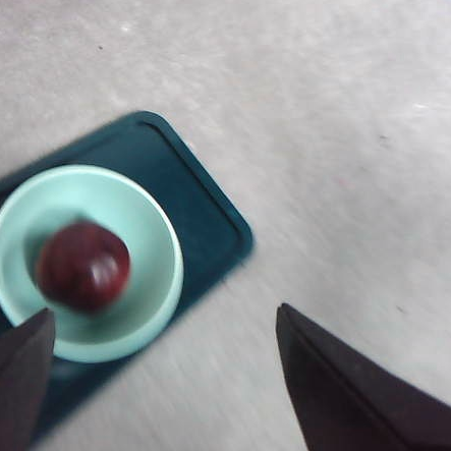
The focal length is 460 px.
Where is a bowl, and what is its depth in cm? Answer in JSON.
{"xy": [152, 259], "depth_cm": 32.7}
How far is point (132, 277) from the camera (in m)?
0.335
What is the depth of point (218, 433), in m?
0.333
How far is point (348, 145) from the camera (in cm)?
50.1
